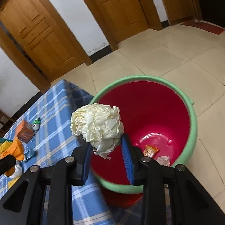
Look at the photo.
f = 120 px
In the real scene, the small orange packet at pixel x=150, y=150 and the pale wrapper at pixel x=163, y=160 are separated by 6.0 cm, point to point.
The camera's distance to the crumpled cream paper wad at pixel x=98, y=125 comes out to 10.9 cm.
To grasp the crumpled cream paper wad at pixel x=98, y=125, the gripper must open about 5.4 cm.
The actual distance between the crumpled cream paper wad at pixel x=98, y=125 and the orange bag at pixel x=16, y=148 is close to 14.0 cm.
